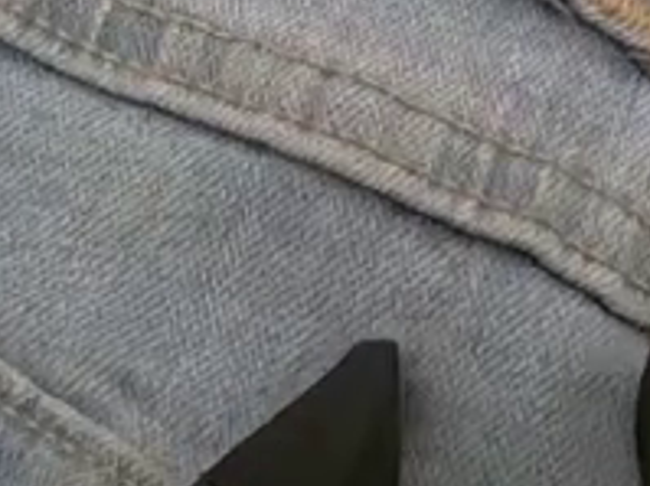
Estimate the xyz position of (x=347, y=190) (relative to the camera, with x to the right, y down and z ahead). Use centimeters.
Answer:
(0.3, -0.6, 11.5)

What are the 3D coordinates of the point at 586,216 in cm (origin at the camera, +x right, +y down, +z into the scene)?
(2.8, -0.3, 11.1)

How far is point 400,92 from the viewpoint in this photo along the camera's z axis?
0.116 metres

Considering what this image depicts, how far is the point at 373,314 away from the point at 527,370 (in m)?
0.017

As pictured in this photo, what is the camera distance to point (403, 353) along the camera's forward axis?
112 mm

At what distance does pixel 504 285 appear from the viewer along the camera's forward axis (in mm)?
111

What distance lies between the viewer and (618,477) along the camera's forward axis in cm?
10.6

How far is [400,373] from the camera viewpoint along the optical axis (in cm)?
11.1

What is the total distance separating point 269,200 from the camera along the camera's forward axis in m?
0.116

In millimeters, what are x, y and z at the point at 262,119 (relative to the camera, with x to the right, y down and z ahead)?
(-7, -14, 117)

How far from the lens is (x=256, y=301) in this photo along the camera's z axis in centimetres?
11.5

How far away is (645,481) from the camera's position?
0.345ft

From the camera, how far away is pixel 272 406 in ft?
0.370
